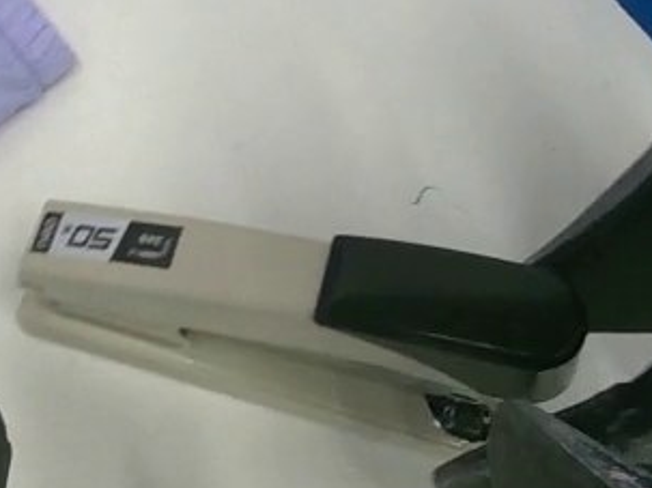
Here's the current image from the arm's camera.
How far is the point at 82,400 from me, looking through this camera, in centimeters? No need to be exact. 26
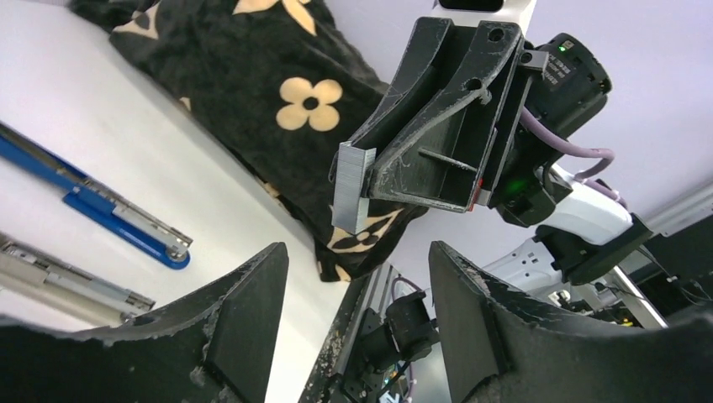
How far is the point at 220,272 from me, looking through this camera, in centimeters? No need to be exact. 51
